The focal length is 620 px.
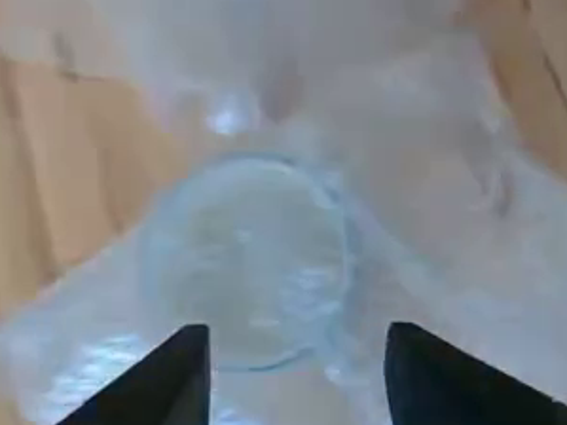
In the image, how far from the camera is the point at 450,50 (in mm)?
352

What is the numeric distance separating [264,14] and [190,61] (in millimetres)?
53

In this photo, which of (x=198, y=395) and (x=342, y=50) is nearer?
(x=198, y=395)

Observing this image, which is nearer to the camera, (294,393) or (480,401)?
(480,401)

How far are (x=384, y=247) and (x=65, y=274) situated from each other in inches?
7.39

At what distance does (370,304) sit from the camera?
326mm

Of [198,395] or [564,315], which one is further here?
[564,315]

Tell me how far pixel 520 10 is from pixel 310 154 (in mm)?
138

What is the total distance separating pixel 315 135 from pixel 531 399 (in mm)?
286

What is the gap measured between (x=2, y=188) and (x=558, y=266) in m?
0.327

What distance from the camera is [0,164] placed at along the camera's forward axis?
0.389 meters

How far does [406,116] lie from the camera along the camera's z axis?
34.7 cm

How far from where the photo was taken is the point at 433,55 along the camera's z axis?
352 millimetres

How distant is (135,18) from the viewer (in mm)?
395

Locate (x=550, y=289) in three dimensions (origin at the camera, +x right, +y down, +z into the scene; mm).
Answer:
(133, 39, 313)

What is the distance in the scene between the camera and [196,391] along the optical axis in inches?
3.37

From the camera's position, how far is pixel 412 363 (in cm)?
9.2

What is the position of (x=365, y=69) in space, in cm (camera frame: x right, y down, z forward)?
(4.6, -8.1, 35.8)

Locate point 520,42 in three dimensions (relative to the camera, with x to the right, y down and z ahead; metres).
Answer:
(0.127, -0.091, 0.346)

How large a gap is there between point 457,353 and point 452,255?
240 mm

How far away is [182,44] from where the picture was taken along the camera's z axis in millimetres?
383
